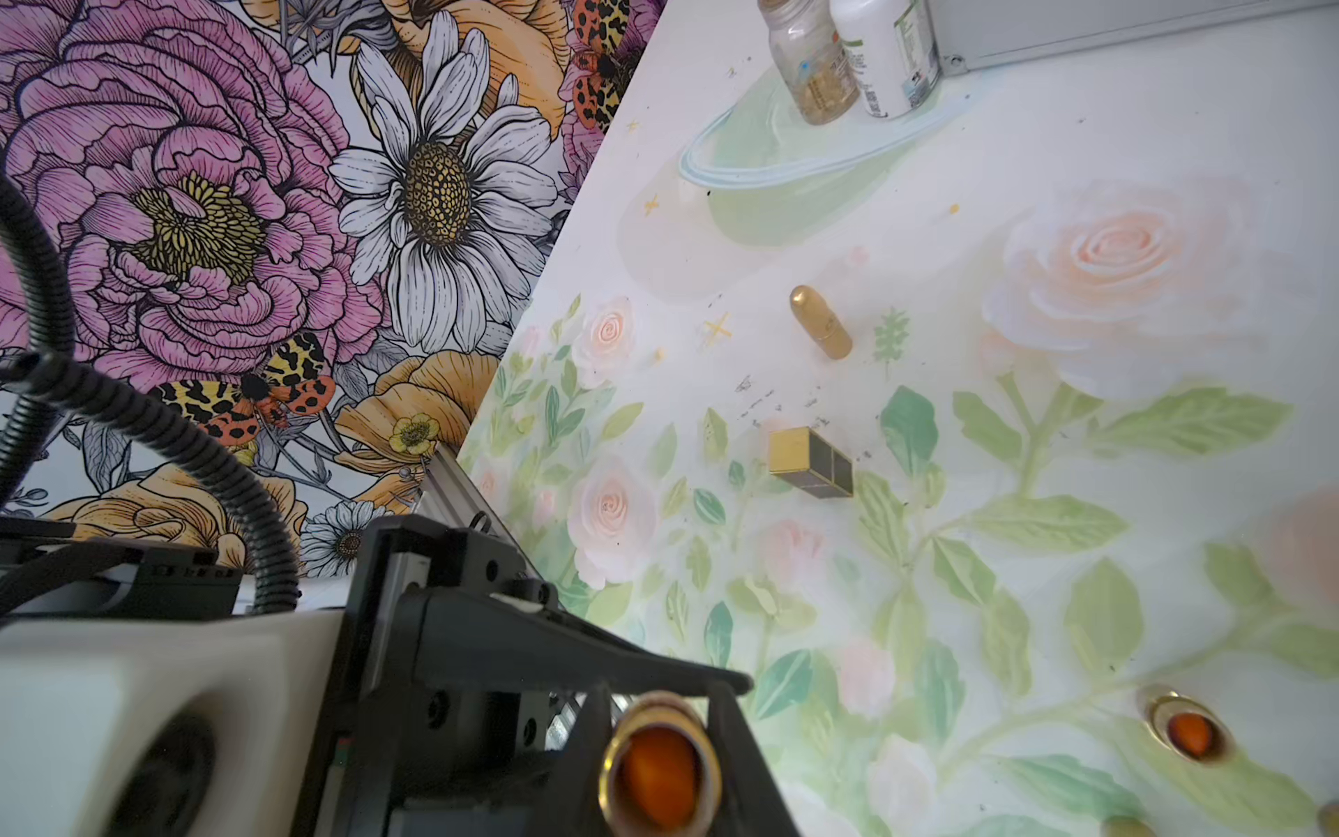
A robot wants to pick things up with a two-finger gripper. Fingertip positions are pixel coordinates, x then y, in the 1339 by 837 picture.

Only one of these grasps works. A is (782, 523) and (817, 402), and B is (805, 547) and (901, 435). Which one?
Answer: A

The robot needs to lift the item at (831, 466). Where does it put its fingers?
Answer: [[799, 525], [819, 406]]

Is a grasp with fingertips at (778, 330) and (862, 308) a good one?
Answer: Yes

